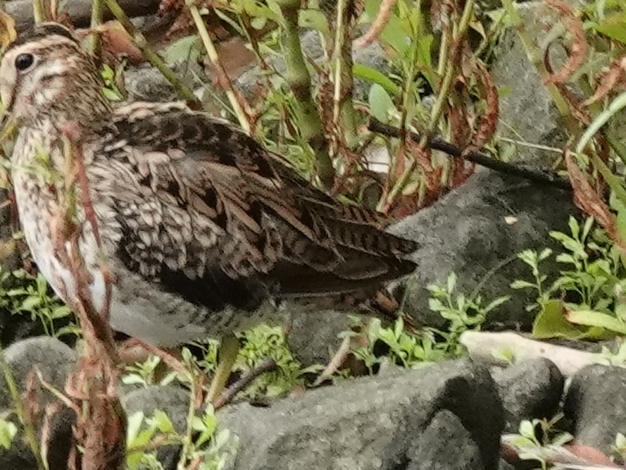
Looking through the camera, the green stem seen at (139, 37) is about 76.1cm away.
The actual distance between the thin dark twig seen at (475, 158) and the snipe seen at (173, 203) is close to 16.3cm.
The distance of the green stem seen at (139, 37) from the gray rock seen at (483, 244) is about 17.2cm.
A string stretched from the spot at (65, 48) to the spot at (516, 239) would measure 21.3cm.
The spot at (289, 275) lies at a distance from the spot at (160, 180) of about 6.4cm.
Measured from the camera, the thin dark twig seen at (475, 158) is 80.2cm away.
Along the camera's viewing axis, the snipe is 70.5cm out.
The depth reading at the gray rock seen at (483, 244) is 78.9cm.
